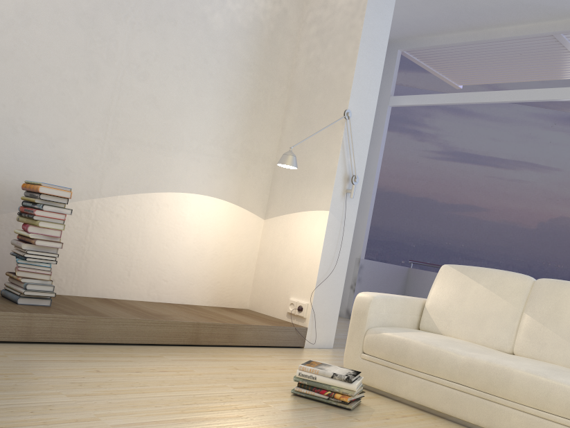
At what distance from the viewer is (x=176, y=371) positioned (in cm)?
323

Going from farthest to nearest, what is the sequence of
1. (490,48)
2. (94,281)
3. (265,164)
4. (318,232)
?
(490,48) → (265,164) → (318,232) → (94,281)

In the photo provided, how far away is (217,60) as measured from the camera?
4.80 m

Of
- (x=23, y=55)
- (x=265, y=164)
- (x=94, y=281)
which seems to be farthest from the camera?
(x=265, y=164)

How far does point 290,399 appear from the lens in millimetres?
3098

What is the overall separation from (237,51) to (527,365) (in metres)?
3.19

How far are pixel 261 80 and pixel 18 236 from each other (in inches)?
95.0

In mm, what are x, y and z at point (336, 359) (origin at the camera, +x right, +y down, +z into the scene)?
(384, 1077, 4538)

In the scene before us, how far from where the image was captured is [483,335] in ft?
12.3

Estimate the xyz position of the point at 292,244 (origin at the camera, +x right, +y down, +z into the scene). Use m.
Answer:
(0.06, 0.25, 5.04)

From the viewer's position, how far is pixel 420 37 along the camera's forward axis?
7609 mm

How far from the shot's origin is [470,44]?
24.0 feet

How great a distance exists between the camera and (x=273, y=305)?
507 centimetres

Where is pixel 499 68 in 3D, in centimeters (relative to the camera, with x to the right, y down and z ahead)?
(276, -187, 795)

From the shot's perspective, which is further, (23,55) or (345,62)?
(345,62)

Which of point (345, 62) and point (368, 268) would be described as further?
point (368, 268)

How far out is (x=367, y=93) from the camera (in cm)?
502

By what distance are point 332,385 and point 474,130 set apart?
8.89 m

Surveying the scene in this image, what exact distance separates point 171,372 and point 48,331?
28.3 inches

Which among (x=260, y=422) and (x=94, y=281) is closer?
(x=260, y=422)

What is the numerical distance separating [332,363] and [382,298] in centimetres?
79

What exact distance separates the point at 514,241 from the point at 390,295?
307 inches

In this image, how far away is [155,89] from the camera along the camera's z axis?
174 inches
